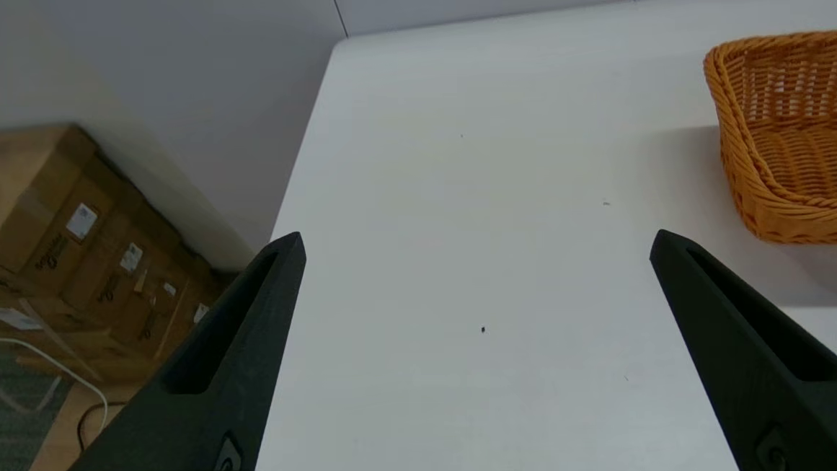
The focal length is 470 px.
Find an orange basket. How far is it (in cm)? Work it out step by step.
Location: (807, 87)
Edge pixels: (804, 33), (804, 242)
Apparent span = 242 - 33 = 209 px
True span: about 17.5 cm
Depth = focal length * true span / apparent span = 470 * 17.5 / 209 = 39.4 cm
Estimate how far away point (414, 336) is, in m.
0.388
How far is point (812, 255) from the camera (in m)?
0.374
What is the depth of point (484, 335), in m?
0.379
